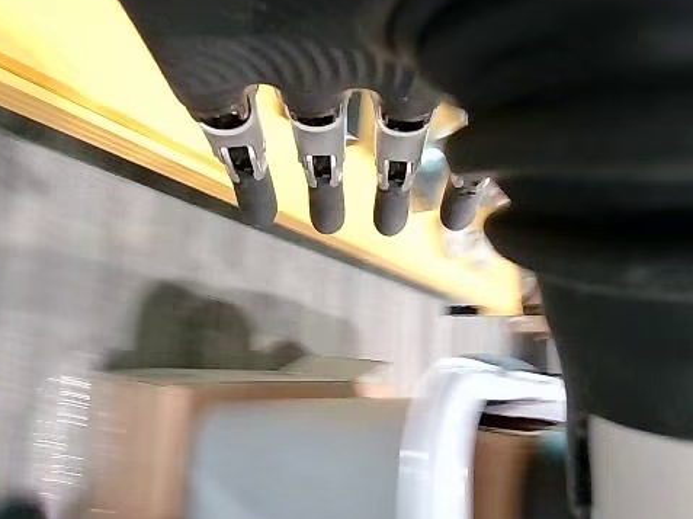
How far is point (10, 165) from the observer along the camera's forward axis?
517mm

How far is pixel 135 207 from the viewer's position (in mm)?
616

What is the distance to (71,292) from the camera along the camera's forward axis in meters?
0.55

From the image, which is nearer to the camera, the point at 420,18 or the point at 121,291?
the point at 420,18

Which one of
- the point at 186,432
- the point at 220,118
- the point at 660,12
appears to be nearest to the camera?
the point at 660,12

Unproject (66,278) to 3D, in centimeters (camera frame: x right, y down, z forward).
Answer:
(-33.3, 2.4, 54.4)

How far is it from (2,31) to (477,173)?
0.41 meters

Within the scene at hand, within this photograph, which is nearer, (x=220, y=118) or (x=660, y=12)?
(x=660, y=12)

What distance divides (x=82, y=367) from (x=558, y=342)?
0.61 meters

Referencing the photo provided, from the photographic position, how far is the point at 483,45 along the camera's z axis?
0.06 m

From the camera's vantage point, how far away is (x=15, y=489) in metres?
0.48

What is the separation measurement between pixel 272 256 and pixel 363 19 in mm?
731

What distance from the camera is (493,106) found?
61mm

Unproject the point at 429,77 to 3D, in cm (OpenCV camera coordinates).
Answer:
(1.3, -2.8, 6.9)

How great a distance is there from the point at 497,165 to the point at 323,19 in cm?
3.6

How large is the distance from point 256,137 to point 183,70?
0.04 metres

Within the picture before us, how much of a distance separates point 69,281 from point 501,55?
0.61 metres

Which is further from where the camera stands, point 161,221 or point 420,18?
point 161,221

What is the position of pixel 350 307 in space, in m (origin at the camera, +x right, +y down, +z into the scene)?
(0.011, 0.105, 0.937)

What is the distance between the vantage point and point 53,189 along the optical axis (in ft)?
1.79

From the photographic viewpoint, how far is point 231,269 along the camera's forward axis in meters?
0.72

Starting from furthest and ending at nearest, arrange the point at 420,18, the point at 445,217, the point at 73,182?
the point at 73,182 → the point at 445,217 → the point at 420,18

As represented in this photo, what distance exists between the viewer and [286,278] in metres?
0.81
